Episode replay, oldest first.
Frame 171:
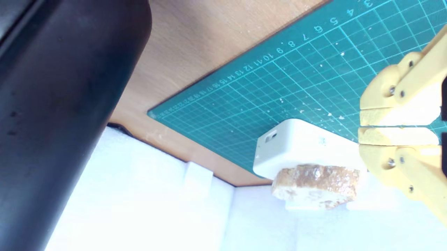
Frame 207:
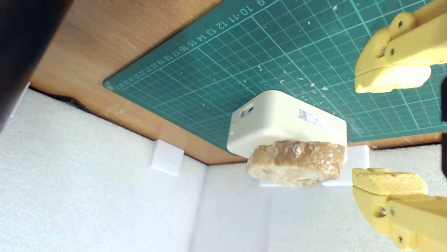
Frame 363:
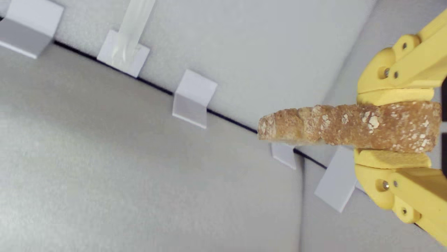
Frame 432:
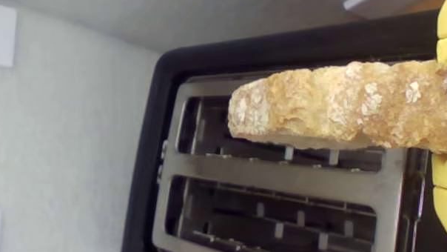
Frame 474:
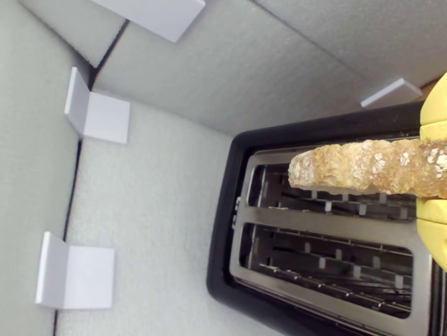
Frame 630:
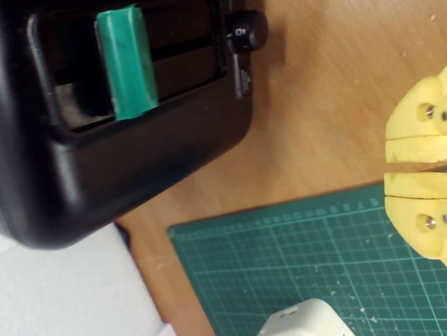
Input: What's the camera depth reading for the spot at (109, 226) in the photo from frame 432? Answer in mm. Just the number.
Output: 635
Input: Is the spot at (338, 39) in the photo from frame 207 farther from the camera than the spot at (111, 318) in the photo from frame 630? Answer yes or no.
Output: no
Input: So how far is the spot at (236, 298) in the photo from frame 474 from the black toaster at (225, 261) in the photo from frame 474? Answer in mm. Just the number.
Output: 62
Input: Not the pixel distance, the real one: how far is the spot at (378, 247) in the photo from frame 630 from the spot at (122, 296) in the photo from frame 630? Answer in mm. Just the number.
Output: 451
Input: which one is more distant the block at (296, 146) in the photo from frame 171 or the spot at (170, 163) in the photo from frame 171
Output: spot at (170, 163) in the photo from frame 171
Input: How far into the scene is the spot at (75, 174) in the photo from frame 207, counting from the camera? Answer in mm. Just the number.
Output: 483
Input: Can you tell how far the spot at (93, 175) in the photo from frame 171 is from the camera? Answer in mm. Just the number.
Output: 525
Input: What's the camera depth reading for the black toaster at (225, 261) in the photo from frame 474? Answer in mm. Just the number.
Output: 528
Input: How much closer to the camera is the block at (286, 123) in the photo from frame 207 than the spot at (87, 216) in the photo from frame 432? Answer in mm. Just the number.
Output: 300
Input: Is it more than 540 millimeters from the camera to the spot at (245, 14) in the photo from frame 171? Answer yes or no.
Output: no
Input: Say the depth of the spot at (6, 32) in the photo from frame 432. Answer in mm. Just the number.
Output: 618
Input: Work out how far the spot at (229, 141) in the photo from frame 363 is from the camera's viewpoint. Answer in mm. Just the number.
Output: 546
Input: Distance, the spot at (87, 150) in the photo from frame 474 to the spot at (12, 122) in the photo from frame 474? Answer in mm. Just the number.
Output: 132
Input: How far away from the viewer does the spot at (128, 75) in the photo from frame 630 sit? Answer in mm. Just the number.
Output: 210
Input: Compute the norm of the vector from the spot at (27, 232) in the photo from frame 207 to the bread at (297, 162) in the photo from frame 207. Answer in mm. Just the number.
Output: 433
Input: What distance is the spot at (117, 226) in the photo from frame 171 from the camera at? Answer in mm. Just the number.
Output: 529
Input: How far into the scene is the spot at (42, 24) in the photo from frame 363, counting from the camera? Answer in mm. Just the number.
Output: 444
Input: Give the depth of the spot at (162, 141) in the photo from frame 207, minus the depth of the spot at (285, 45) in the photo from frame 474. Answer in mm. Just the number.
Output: 121
